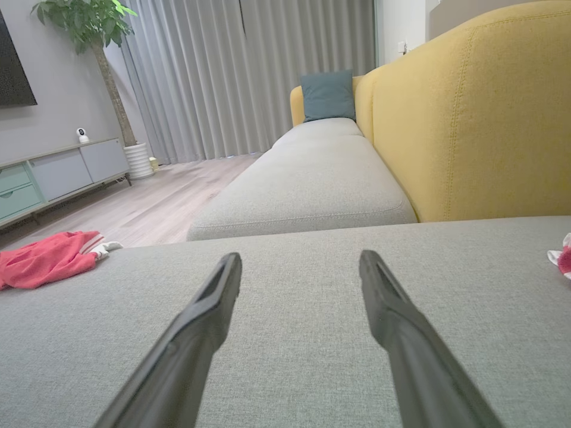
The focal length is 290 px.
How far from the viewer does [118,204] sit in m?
2.480

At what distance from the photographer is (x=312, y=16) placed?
331.6cm

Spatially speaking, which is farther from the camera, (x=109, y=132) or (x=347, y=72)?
(x=109, y=132)

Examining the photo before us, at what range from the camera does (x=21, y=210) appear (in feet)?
6.711

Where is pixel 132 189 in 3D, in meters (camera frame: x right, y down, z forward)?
(-1.496, -0.232, 2.954)

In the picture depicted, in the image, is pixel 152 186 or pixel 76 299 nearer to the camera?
pixel 76 299

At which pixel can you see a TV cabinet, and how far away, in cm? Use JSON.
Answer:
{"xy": [5, 190], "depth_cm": 195.2}

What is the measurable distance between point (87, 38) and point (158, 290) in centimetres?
371.2

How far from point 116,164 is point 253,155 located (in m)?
1.506

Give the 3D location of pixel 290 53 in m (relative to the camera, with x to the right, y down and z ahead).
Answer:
(0.061, -1.825, 3.473)

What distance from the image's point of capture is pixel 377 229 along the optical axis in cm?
45.8

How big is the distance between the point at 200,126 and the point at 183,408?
163.90 inches

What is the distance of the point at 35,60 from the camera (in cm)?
261.7

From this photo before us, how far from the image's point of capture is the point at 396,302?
0.080m

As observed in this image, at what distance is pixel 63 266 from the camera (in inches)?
18.75

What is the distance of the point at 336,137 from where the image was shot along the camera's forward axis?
5.027 feet

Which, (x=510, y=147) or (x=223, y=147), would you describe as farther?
(x=223, y=147)

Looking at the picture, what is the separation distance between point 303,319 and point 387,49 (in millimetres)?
2966
